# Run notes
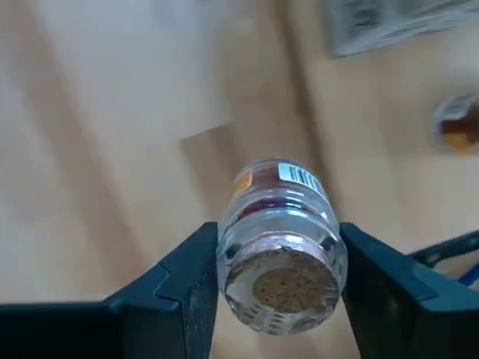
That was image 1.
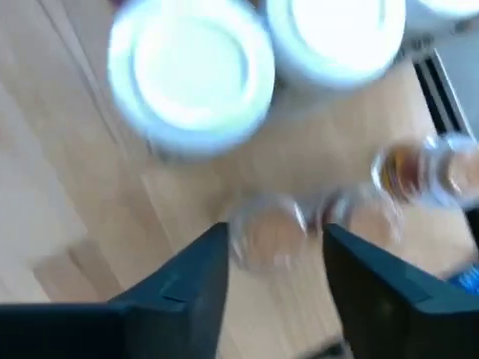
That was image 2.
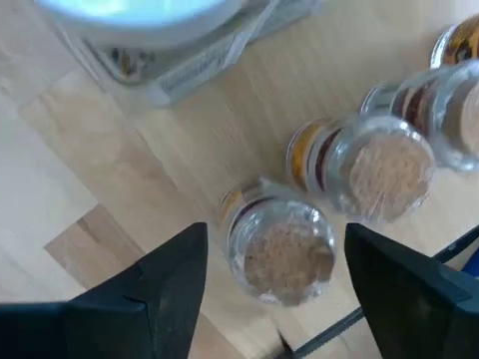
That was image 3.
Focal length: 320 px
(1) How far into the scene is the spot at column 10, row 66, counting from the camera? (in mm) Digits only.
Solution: 178
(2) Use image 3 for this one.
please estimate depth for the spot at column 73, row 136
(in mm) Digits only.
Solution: 188
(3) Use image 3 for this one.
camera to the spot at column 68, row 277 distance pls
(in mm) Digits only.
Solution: 200
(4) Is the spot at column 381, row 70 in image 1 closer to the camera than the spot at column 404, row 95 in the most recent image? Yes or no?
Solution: No
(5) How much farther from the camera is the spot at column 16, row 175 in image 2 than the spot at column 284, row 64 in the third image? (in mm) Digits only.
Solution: 63
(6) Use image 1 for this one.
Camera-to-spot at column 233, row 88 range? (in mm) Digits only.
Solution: 243
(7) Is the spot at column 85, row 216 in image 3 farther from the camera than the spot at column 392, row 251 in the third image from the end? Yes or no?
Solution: Yes
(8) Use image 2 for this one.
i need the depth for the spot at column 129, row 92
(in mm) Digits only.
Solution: 80
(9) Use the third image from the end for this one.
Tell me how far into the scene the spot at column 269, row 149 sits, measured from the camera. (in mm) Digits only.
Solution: 252
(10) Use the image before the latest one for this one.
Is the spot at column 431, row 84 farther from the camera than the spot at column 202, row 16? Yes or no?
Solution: Yes
